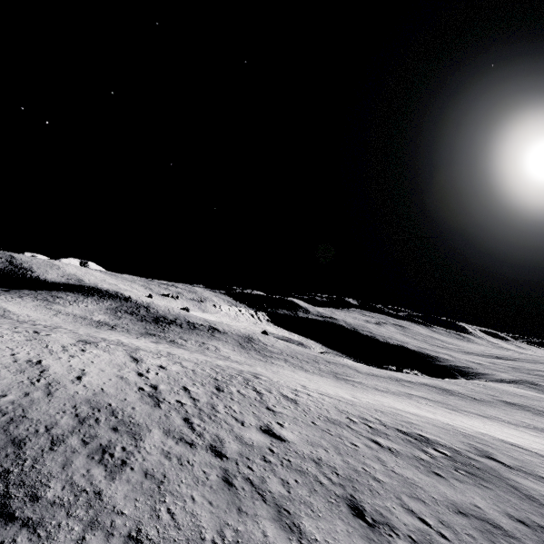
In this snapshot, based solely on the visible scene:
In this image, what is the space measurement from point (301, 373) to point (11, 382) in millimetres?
33988

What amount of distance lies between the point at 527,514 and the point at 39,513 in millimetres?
15461

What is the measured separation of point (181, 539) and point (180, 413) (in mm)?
6326

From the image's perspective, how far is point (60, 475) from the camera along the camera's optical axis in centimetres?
770

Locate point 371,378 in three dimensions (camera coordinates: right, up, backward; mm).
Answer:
(16774, -18328, -48853)

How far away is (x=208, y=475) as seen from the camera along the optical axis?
8977 millimetres

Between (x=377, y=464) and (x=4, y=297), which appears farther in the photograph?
(x=4, y=297)

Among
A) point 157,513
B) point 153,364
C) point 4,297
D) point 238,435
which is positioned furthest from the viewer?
point 4,297

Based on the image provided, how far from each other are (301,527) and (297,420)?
7151 mm

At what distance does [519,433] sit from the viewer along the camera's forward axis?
90.4 ft

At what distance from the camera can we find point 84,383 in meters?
13.5

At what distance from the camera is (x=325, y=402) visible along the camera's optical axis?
19.8 metres

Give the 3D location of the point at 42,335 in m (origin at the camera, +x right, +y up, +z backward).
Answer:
(-17.28, -4.94, -21.36)

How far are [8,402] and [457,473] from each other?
18420 mm

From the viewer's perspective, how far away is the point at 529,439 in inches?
993

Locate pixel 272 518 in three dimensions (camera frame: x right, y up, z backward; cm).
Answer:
(1, -683, -781)

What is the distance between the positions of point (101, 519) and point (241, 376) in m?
16.0

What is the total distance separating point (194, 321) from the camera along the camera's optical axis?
73.7 meters

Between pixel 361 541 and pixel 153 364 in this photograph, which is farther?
pixel 153 364

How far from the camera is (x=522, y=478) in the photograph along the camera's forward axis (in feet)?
44.7

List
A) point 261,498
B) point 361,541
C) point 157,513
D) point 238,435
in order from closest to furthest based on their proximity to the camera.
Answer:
1. point 157,513
2. point 361,541
3. point 261,498
4. point 238,435

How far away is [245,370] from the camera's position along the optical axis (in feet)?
91.5

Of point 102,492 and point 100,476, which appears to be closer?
point 102,492
